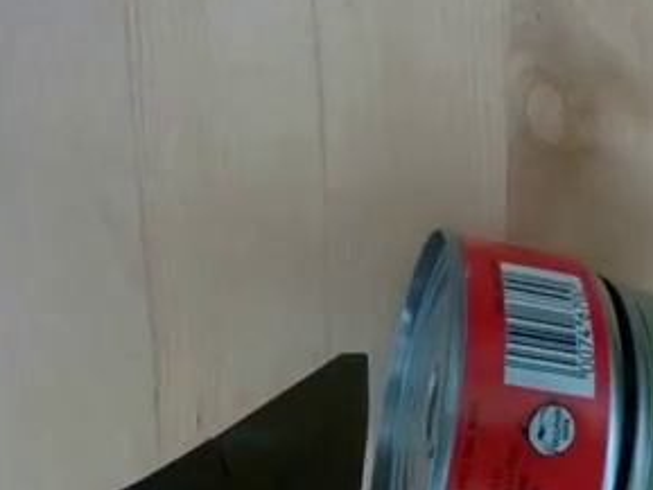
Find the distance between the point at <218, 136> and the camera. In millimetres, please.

196 millimetres

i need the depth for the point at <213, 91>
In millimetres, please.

193 millimetres

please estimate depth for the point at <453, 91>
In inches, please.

7.5 inches

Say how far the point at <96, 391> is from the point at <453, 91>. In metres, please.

0.126 metres

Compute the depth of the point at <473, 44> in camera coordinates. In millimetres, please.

187 millimetres

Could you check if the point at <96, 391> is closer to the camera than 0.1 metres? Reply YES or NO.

NO

